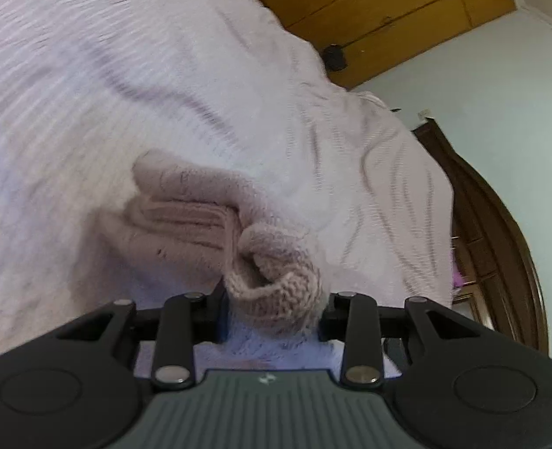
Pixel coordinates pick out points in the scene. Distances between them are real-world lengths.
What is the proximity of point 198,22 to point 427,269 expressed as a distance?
43.51 inches

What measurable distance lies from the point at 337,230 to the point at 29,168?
0.676 meters

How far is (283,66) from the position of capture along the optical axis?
1019mm

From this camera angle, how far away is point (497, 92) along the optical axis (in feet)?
5.960

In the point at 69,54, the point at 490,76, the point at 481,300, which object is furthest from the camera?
the point at 490,76

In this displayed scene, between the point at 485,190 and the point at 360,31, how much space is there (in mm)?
1732

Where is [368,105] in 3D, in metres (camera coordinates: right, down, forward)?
(0.470, -0.593, 1.512)

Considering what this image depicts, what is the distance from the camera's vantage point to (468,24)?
7.211ft

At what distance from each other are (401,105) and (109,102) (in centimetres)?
248.4

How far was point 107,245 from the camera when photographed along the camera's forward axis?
0.257 metres

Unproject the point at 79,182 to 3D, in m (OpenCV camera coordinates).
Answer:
(-0.175, -0.036, 0.249)

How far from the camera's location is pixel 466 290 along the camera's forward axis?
1312mm

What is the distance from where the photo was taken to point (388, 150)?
1.315 m

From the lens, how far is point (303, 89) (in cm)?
109.8

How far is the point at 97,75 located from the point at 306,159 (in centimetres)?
58.5

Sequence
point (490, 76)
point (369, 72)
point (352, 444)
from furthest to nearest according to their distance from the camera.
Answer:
point (369, 72) → point (490, 76) → point (352, 444)

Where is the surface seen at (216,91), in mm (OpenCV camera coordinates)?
(-104, -232, 530)

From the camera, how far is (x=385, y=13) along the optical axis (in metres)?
2.204

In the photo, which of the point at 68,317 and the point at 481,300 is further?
the point at 481,300

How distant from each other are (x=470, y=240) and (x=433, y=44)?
205.6 centimetres

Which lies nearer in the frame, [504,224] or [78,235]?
[78,235]

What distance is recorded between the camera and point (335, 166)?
0.925 metres

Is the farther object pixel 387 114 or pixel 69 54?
pixel 387 114
